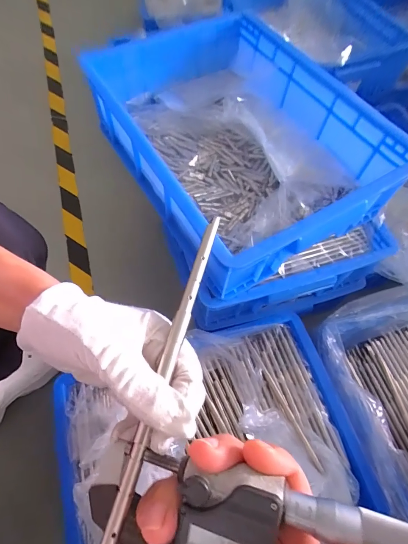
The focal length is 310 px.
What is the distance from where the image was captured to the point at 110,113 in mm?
461

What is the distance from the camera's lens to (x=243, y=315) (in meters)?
0.517

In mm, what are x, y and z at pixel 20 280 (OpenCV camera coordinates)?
(-122, 6, 199)

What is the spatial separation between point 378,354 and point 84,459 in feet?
1.654

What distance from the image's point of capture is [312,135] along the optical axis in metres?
0.517

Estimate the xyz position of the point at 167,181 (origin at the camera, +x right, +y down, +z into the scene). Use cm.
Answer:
(-4.4, -10.6, 37.9)

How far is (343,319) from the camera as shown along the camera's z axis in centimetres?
50.6

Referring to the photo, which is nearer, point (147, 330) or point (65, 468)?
point (147, 330)

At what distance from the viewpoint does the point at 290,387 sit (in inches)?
18.43

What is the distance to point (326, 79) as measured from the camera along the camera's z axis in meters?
0.468

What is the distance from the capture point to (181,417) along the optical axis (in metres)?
0.142

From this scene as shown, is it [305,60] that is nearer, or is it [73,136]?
[305,60]

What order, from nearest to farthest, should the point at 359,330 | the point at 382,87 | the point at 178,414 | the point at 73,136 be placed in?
the point at 178,414 → the point at 359,330 → the point at 382,87 → the point at 73,136

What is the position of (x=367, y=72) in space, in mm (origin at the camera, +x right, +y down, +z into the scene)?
(335, -409, 699)

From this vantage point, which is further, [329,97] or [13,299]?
[329,97]

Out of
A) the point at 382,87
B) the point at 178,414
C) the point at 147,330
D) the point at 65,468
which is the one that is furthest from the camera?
the point at 382,87

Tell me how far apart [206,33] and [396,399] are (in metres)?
0.673

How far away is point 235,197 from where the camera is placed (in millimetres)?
469

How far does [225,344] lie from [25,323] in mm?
372

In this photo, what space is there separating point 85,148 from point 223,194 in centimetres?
78.6

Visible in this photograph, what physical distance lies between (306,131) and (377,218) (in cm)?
17.3

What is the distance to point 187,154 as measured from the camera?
1.663 ft

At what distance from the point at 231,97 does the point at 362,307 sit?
399 mm
